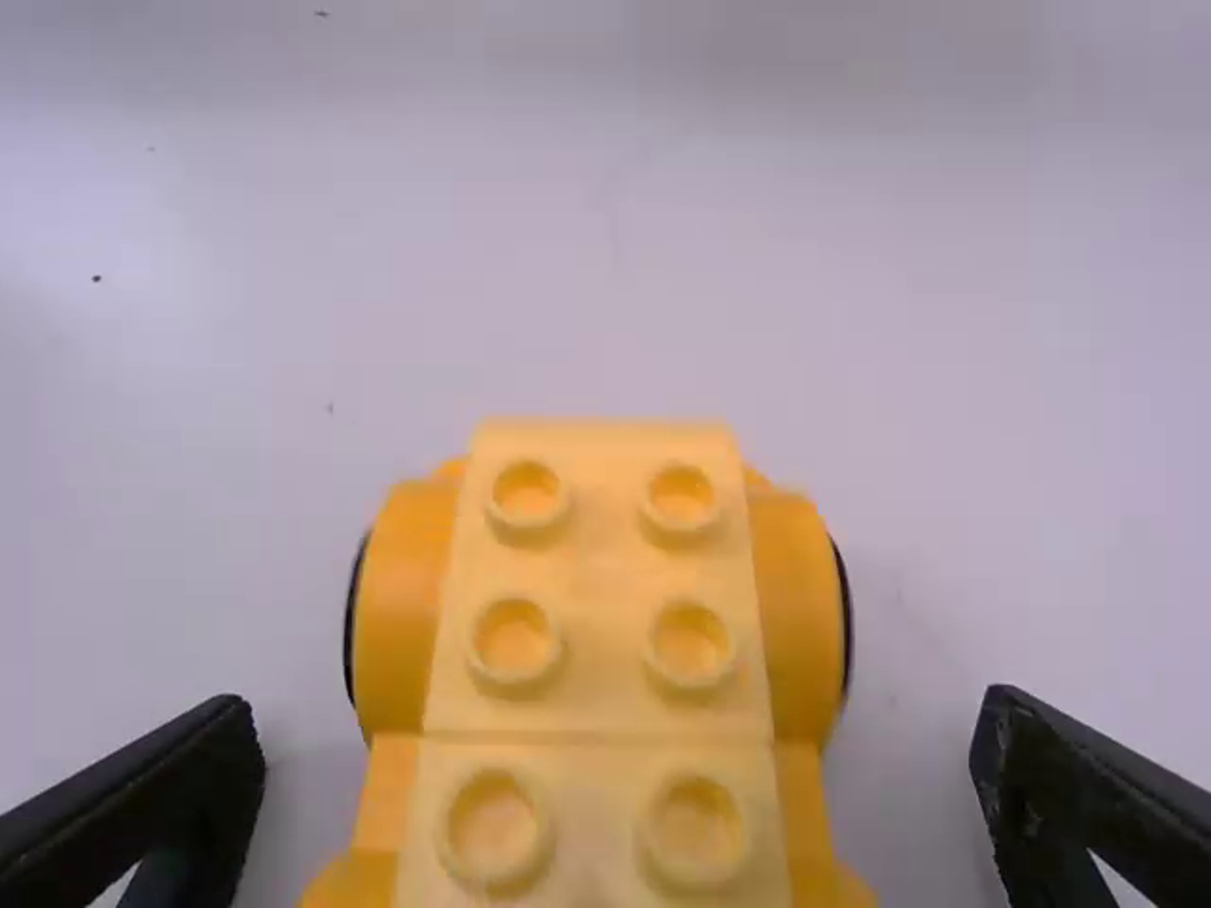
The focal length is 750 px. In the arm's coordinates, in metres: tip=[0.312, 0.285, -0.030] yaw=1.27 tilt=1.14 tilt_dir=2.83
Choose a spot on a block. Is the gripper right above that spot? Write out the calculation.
Block: at (598, 619)
Spot straight below the gripper: (613, 734)
Gap right in the image ≈ -0.001 m
Gap up in the image ≈ 0.001 m
Image right, in the arm's axes = (cos(yaw), sin(yaw)) = (cos(1.27), sin(1.27)) = (0.296, 0.955)
Image up, in the arm's axes = (-sin(yaw), cos(yaw)) = (-0.955, 0.296)
Move = gap right × image right + gap up × image up = -0.001 × (0.296, 0.955) + 0.001 × (-0.955, 0.296) = (-0.001, -0.001) m
New position = tip + move = (0.312, 0.285) + (-0.001, -0.001) = (0.311, 0.284) m
Length of the move = √((-0.001)² + (-0.001)²) = 0.001 m
Lined up (within 0.02 m)? 0.001 < 0.02, so yes
